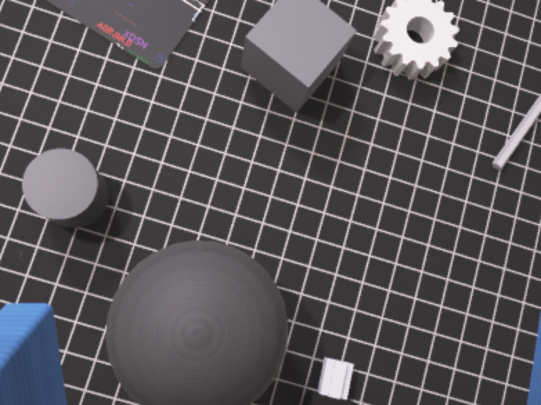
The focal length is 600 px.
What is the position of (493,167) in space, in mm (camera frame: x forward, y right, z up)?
(284, 106, 17)

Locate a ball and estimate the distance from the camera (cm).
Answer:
(197, 332), 19.3 cm

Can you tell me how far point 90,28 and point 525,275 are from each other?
229 mm

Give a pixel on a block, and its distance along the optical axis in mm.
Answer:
(295,46), 248 mm

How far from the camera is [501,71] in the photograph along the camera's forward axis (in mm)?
293

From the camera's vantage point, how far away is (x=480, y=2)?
298 mm

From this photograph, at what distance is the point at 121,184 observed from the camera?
0.869ft

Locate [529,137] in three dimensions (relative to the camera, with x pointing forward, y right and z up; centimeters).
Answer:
(28.9, 12.5, 3.2)

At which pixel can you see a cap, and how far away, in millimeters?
(65, 188), 235 millimeters

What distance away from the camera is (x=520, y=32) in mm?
297

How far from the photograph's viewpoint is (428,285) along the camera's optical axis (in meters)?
0.271

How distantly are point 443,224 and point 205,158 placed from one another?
11.4 centimetres

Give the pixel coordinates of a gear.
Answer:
(421,24)

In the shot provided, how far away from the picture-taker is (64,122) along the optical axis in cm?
26.7

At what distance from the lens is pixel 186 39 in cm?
27.9

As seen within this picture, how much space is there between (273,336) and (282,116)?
0.111 metres

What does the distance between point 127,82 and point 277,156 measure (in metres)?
0.075

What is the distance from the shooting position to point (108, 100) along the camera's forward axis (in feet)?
0.887
